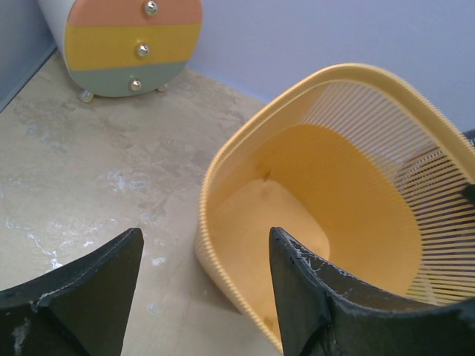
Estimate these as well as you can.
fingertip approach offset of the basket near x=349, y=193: 18 cm
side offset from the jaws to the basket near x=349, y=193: right: 17 cm
